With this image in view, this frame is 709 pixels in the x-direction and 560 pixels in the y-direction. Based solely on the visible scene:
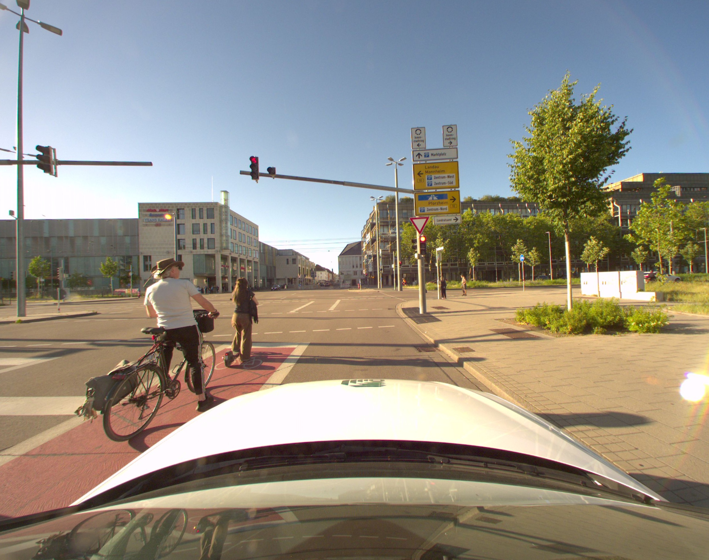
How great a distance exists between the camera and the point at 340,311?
1267 cm

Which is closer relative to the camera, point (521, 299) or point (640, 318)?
point (640, 318)

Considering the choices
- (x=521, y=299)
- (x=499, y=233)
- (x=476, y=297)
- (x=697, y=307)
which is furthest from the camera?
(x=499, y=233)

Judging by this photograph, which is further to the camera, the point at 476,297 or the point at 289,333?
the point at 476,297

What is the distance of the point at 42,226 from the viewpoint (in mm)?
58736

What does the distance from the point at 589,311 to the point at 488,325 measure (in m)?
2.32

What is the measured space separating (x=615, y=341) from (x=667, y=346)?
669 mm

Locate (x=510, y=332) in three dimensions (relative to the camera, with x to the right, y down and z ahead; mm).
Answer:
(3759, 1338, 6591)

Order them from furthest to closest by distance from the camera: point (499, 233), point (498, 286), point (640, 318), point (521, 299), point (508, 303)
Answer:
point (499, 233) → point (498, 286) → point (521, 299) → point (508, 303) → point (640, 318)

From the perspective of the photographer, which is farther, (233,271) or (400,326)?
(233,271)

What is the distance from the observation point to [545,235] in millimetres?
58539

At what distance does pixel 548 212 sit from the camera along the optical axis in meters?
7.50

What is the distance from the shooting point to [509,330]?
22.6 feet

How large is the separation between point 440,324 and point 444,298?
10654mm

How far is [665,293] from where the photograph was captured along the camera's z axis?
43.9 ft

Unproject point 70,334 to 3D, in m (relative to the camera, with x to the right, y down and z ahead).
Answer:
(-8.67, 1.66, 7.95)

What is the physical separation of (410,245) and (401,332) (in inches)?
2235

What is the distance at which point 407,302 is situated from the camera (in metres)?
16.2

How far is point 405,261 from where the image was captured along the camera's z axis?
70639 mm

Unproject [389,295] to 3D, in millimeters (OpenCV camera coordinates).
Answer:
(2597, 1505, 23177)

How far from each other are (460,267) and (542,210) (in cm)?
6317

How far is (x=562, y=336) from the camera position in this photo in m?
5.94

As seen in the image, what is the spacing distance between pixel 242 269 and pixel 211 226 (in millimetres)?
16481
